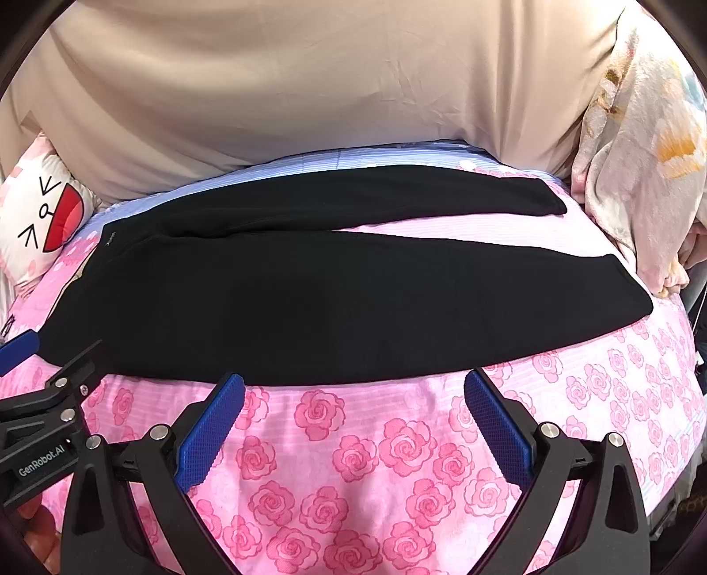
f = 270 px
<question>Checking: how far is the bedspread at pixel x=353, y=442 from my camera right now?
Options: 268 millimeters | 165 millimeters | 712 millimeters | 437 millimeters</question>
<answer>165 millimeters</answer>
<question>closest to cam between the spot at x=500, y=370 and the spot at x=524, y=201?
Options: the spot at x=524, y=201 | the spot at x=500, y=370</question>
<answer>the spot at x=500, y=370</answer>
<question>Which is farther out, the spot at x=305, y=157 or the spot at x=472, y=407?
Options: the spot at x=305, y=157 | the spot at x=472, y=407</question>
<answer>the spot at x=305, y=157</answer>
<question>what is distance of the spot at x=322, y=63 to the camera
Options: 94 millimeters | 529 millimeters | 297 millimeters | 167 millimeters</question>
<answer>297 millimeters</answer>
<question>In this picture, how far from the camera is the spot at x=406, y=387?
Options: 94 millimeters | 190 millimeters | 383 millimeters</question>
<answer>190 millimeters</answer>
